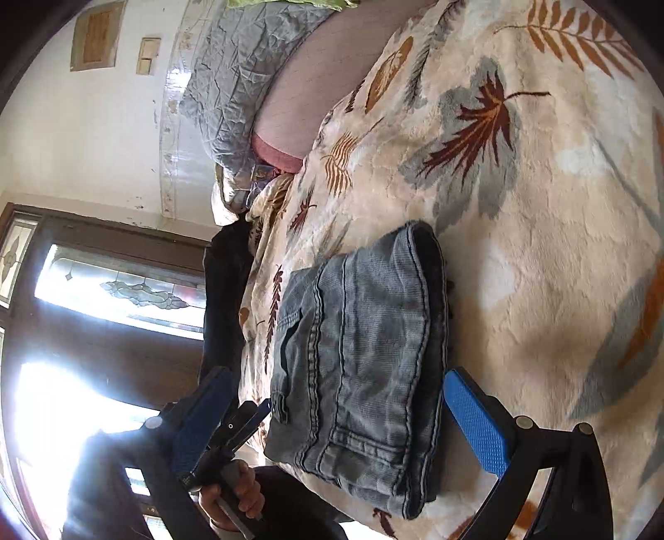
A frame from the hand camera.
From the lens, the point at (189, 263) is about 1293 mm away.
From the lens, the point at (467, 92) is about 145 mm away.
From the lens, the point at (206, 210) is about 1260 mm away.
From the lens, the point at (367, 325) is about 168 mm away.
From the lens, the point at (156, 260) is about 1186 mm away.
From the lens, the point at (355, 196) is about 289 mm away.
